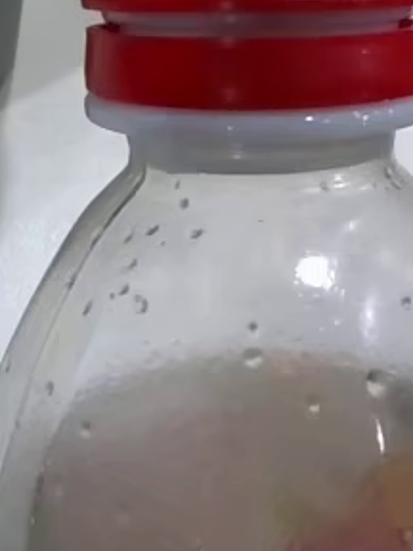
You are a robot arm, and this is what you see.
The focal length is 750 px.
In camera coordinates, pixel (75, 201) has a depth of 0.363m.
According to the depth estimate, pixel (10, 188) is 0.358m from the camera.
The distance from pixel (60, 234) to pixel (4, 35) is 0.088m.
